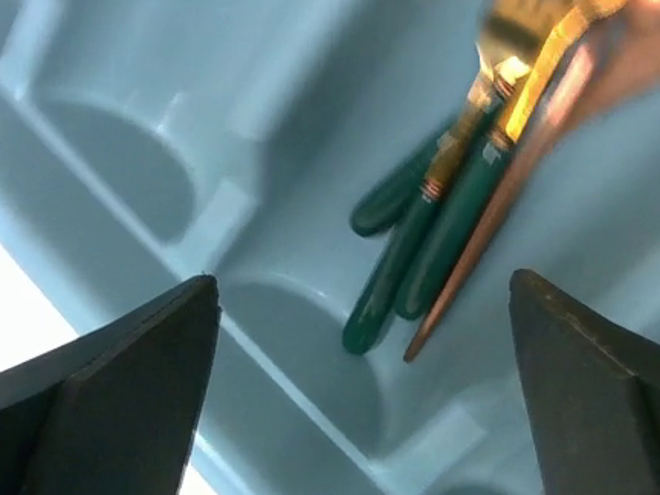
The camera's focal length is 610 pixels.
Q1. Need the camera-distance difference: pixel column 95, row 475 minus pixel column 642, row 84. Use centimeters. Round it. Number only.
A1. -10

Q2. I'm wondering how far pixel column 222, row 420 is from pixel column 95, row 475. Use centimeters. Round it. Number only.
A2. 13

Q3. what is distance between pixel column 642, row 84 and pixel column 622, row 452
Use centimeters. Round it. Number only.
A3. 16

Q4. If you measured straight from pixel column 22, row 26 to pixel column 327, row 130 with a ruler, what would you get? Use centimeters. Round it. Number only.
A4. 15

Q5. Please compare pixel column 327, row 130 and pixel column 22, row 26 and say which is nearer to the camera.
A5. pixel column 327, row 130

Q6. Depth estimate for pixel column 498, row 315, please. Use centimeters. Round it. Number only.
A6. 24

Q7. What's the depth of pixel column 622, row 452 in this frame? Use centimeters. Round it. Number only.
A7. 8

